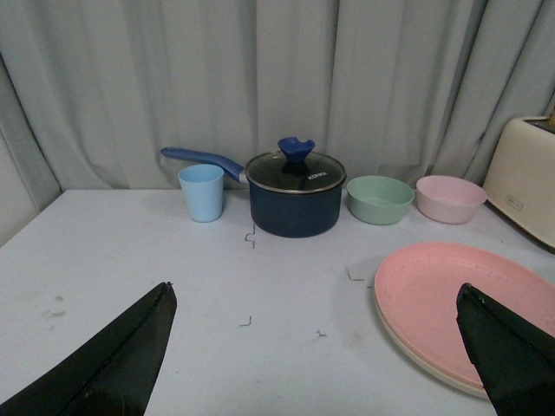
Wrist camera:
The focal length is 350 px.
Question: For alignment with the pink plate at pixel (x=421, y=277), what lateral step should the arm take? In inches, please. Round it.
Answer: right by 7 in

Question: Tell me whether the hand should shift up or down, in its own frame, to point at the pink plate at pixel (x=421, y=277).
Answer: down

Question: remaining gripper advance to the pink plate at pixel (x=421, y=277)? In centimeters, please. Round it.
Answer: 29 cm

